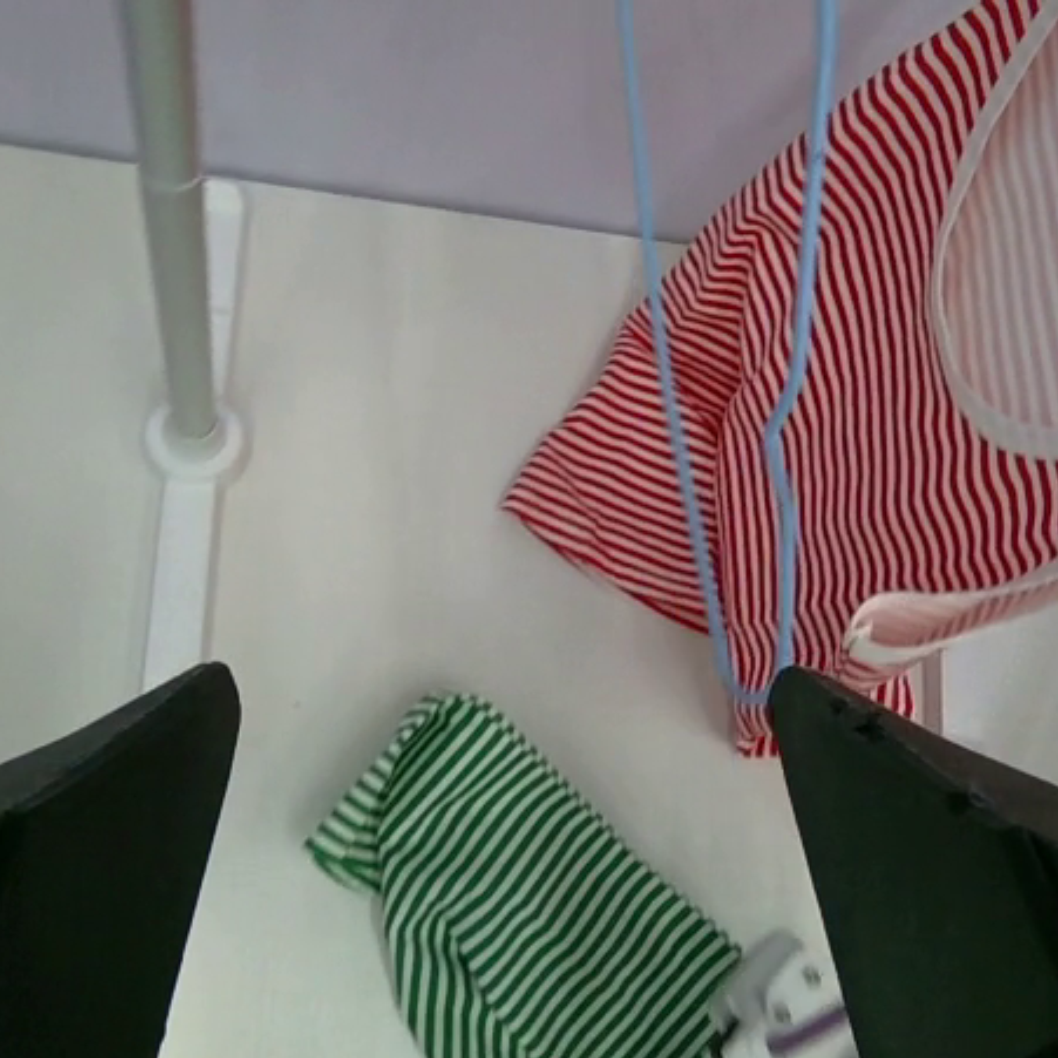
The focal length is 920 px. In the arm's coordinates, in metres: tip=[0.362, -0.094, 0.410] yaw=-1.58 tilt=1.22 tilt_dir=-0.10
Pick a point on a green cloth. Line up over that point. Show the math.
Green cloth: at (559, 974)
Spot straight below the gripper: (353, 831)
Offset right in the picture ≈ 0.115 m
Offset up in the picture ≈ -0.073 m
Picture right, in the arm's axes = (cos(yaw), sin(yaw)) = (cos(-1.58), sin(-1.58)) = (-0.009, -1.000)
Picture up, in the arm's axes = (-sin(yaw), cos(yaw)) = (1.000, -0.009)
Move = offset right × picture right + offset up × picture up = 0.115 × (-0.009, -1.000) + (-0.073) × (1.000, -0.009) = (-0.074, -0.114) m
Target = tip + move = (0.362, -0.094) + (-0.074, -0.114) = (0.288, -0.208) m
Length of the move = √((-0.074)² + (-0.114)²) = 0.136 m
Lined up to begin with (within 0.02 m)? 0.136 ≥ 0.02, so no
